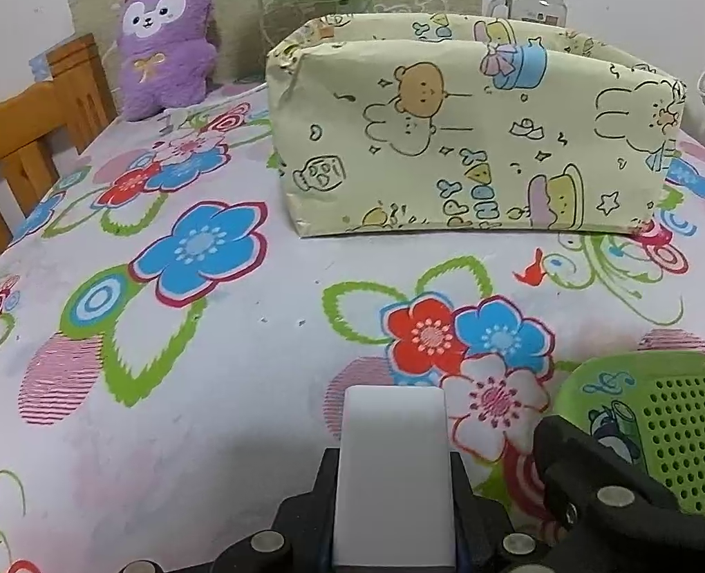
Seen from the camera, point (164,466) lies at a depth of 13.4 cm.
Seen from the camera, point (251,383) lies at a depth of 15.8 cm.
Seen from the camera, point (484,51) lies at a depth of 14.8 cm.
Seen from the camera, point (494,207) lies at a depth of 20.1 cm.
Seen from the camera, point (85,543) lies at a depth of 11.0 cm.
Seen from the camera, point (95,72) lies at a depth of 47.5 cm.
